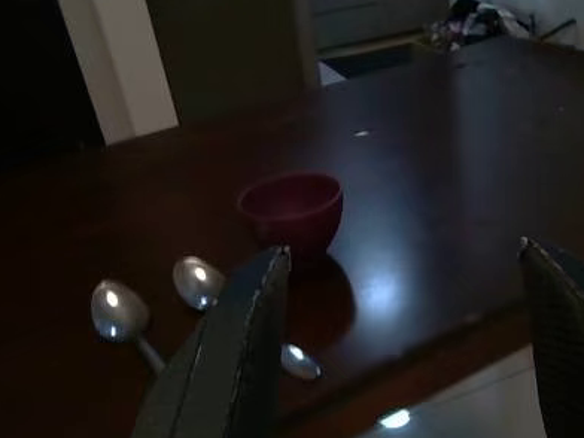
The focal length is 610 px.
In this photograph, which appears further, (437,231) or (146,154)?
(146,154)

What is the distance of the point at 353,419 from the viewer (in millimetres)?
378

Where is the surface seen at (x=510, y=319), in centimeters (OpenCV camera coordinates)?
(14.7, 6.8, 40.4)

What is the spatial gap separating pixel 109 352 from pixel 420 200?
0.991 feet

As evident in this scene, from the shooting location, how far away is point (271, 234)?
478mm

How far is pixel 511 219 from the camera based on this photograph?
51.1 centimetres

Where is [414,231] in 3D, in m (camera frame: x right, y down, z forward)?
(0.107, 0.011, 0.524)

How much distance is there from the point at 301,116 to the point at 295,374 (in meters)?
0.559

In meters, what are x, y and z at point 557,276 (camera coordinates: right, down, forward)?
(0.041, 0.009, 0.091)

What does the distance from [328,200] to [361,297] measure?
10.3cm

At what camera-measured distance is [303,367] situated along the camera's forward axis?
0.394 meters

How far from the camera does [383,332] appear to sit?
0.413 m

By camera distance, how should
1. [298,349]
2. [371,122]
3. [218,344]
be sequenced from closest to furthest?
[218,344]
[298,349]
[371,122]

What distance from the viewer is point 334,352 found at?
0.407m

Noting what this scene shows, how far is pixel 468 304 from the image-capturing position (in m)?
0.422

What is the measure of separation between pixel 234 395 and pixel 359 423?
32.5cm

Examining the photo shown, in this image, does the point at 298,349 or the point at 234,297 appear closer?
the point at 234,297

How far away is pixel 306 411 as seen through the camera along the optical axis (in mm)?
363

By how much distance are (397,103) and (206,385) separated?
0.835 m

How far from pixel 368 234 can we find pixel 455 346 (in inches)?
6.37

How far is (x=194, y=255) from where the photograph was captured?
1.801 ft

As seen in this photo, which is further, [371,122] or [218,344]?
[371,122]

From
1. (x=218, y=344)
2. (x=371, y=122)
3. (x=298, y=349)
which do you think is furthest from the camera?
(x=371, y=122)
